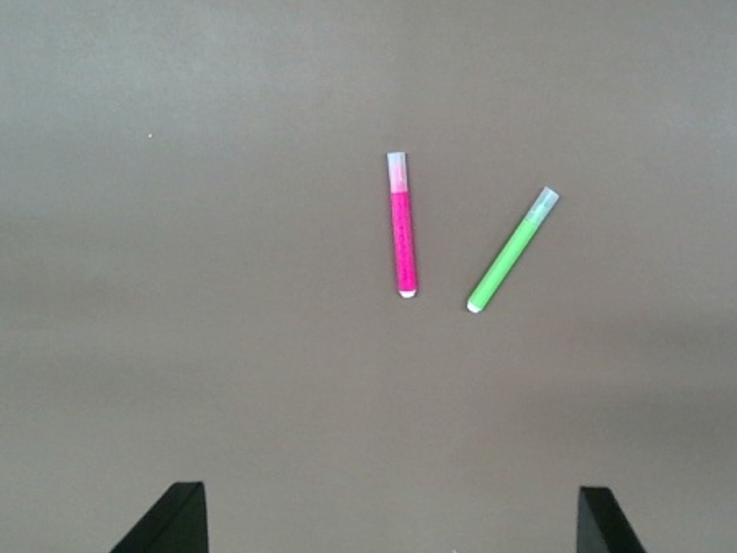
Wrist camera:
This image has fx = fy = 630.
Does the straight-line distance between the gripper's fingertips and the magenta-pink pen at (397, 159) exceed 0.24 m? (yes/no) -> yes
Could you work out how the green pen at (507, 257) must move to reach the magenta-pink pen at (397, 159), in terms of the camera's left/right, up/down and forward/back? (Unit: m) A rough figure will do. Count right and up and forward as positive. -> (-0.10, 0.09, -0.01)
